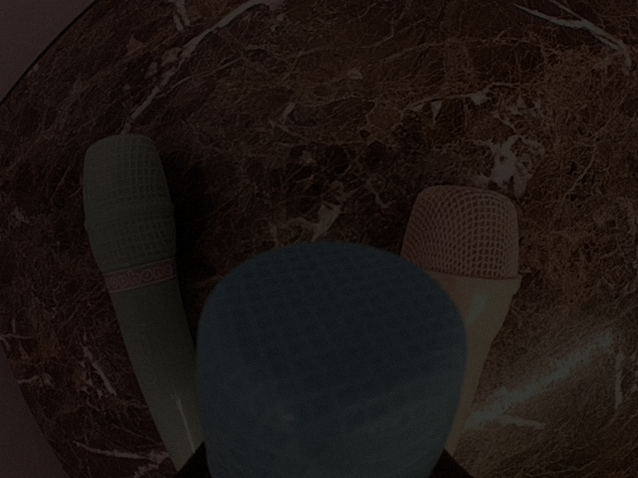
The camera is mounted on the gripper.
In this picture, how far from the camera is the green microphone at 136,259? 13.3 cm.
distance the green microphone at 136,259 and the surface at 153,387 6.2 cm.
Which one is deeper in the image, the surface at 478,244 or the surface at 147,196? The surface at 147,196.
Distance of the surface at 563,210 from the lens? 13.4 cm.
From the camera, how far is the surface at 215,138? 16.3 cm.
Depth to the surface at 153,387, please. 14.0 cm.
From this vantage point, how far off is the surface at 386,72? 14.7 cm.
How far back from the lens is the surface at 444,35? 14.1 cm.
